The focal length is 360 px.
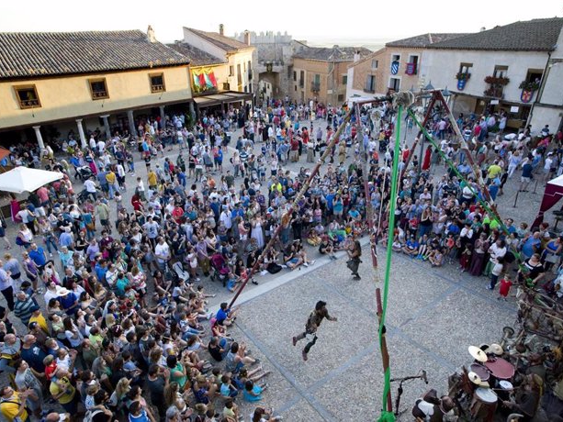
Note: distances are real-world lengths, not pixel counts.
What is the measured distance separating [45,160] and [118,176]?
6.00m

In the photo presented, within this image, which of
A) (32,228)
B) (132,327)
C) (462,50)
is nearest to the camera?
(132,327)

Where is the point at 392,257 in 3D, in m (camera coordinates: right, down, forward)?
(4.13, 1.72, 13.52)

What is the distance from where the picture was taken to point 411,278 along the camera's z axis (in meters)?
12.2

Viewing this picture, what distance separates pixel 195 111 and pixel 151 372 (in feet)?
91.9

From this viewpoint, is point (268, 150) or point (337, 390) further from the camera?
point (268, 150)

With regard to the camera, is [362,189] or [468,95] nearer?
[362,189]

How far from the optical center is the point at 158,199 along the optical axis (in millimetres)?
15023

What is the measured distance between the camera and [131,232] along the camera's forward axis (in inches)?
461

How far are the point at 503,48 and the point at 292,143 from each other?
1757 centimetres

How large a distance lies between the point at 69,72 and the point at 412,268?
80.8 feet

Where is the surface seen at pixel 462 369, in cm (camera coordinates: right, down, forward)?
(372, 326, 751)

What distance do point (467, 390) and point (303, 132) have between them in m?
19.1

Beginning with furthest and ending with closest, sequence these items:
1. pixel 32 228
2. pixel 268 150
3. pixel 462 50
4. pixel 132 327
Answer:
pixel 462 50
pixel 268 150
pixel 32 228
pixel 132 327

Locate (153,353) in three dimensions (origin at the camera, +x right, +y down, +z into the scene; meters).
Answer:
(-2.55, 2.85, 7.15)

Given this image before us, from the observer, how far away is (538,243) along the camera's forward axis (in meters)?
11.1

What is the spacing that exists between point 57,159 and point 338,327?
23172 mm

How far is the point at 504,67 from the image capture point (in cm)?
2694

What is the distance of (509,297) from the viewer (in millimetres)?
11021

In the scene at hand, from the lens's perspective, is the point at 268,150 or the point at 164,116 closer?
the point at 268,150

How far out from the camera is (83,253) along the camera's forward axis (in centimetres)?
1139

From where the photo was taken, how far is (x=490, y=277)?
11.7m

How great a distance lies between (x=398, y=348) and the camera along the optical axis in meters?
9.37
